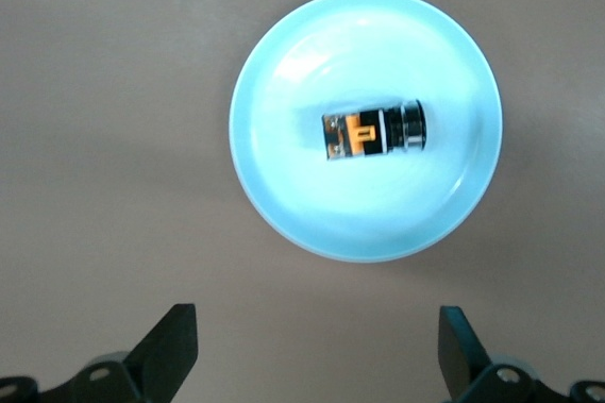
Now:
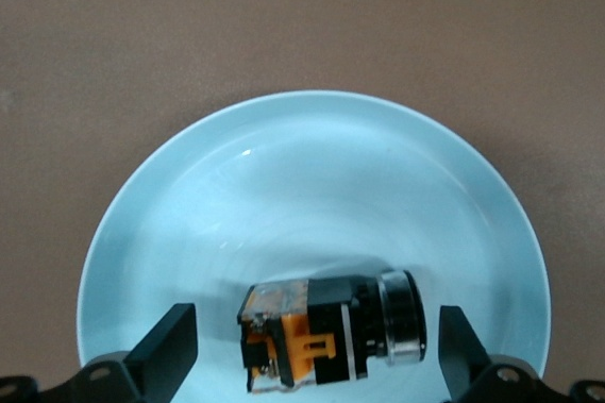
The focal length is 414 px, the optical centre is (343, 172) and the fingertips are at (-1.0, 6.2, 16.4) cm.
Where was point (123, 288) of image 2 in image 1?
[254, 109]
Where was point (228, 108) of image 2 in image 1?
[308, 3]
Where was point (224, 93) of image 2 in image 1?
out of view
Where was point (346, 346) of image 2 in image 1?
[381, 133]
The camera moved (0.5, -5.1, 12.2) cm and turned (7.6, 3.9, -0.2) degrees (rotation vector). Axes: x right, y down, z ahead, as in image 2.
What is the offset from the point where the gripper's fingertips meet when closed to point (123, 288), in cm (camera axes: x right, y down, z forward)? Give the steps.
Same point in image 1: (254, 109)
Lens distortion: small
With the camera's turn undone = (254, 109) rotated by (-7.6, -3.9, 0.2) degrees = (225, 163)
Parallax in y = 163 - 288 = -125 px
Pixels from centre = 163 - 172 = -9 px
Depth = (focal length · move down - pixels from centre · move ahead) / parallax = (414 · (-5.1) - (-9) · 12.2) / (-125) = (-2111.4 - (-109.8)) / (-125) = -2001.6 / (-125) = 16.0 cm
Right of the camera = (x - centre x) · depth / focal length = (123 - 343) · 16.0 / 414 = -8.5 cm
Down from the camera = (y - centre y) · depth / focal length = (288 - 172) · 16.0 / 414 = 4.5 cm
Offset = (right, down, depth) - fingertips = (-8.5, 4.5, 16.0) - (-1.0, 6.2, 16.4) = (-7.5, -1.7, -0.4) cm
Would closing now pinch that exact spot? no
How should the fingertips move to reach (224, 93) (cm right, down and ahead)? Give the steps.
Same point in image 1: out of view, so can't triangulate
Depth ≈ 17.3 cm
Right of the camera = (x - centre x) · depth / focal length = (224 - 343) · 17.3 / 414 = -5.0 cm
Down from the camera = (y - centre y) · depth / focal length = (93 - 172) · 17.3 / 414 = -3.3 cm
Offset = (right, down, depth) - fingertips = (-5.0, -3.3, 17.3) - (-1.0, 6.2, 16.4) = (-4.0, -9.5, 0.9) cm
Would closing now pinch that exact spot? no
